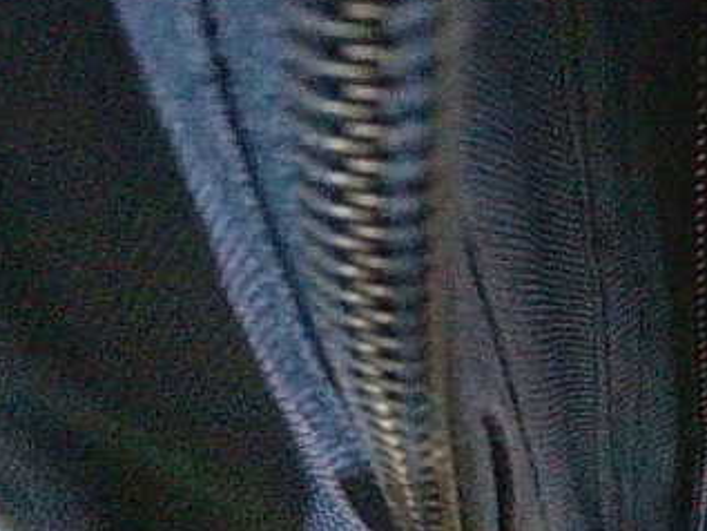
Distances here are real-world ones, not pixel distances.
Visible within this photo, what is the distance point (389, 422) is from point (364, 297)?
11 mm

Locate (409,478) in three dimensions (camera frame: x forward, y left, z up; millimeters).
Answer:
(70, -5, -17)

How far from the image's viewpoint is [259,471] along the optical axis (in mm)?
93

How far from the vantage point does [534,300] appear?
3.73 inches

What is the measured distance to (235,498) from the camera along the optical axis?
9.6cm

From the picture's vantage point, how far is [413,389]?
0.218 feet

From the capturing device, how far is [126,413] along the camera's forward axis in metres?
0.09

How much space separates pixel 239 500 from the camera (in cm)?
9.6

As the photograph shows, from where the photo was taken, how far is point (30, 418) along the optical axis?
91 millimetres

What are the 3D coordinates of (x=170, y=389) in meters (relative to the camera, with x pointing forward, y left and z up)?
(0.089, 0.018, -0.013)

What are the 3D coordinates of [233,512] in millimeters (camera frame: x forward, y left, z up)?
(98, 13, -28)

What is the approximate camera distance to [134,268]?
83mm

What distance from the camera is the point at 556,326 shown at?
9.9 centimetres
